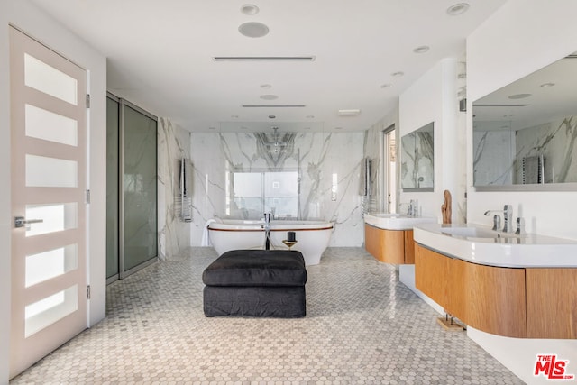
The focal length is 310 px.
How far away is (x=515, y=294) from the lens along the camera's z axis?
61.2 inches

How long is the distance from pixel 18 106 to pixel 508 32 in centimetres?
328

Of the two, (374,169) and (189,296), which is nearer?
(189,296)

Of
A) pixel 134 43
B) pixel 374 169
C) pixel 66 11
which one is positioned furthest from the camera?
pixel 374 169

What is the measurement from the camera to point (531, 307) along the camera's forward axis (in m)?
1.54

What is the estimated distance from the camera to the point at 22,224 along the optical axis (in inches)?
79.8

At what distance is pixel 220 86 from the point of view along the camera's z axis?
3.78 m

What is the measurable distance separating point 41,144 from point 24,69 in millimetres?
495

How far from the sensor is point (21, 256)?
204 cm

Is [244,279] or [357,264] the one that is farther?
[357,264]

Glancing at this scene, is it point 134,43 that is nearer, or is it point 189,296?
point 134,43

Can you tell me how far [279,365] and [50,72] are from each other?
8.82 feet

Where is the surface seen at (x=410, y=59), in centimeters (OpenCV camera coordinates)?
(117, -127, 301)

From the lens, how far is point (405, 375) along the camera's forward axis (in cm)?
198

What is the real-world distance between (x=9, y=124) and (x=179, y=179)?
4.19 meters

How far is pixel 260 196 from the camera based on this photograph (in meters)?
5.55

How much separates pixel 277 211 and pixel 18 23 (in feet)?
13.6

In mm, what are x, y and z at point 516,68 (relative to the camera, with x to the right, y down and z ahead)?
(1492, -810, 2051)

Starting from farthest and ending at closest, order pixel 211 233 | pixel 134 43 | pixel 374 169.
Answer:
pixel 374 169
pixel 211 233
pixel 134 43

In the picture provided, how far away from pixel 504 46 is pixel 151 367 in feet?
10.7

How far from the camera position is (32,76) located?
7.06 ft

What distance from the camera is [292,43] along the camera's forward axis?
8.91 ft

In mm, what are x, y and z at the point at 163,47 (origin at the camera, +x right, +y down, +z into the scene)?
(-1109, -1290, 2779)
